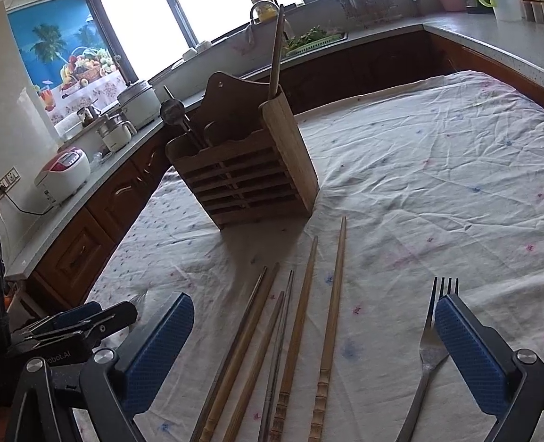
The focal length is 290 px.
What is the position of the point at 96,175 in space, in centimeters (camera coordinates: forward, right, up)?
(121.2, -85.8, 20.8)

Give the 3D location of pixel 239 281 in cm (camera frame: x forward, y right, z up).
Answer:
(30.3, -3.5, -6.4)

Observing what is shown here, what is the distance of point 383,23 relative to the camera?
1140 mm

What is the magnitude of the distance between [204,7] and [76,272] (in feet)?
6.255

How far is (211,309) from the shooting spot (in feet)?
0.951

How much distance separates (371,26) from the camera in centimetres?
120.6

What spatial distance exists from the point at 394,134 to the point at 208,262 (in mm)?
315

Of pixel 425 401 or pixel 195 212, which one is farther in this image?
pixel 195 212

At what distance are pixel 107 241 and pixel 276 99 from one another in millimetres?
1119

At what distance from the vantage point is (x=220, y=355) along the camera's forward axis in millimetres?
240

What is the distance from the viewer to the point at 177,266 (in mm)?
378

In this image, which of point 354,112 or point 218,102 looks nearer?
point 218,102

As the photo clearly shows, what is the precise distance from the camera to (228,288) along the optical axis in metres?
0.303

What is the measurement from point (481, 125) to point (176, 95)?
2138 mm

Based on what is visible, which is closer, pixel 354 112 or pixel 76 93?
pixel 354 112

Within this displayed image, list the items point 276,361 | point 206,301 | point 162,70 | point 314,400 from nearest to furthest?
1. point 314,400
2. point 276,361
3. point 206,301
4. point 162,70

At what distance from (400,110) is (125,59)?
97.51 inches

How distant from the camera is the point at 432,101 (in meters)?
0.414

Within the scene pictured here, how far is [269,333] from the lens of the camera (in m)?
0.238

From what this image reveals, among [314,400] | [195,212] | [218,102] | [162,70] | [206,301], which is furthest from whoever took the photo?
[162,70]

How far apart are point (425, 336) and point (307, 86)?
1268mm

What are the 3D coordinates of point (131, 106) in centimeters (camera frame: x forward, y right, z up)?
(168.0, -96.8, 74.1)

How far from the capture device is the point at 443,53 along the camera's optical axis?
770 mm
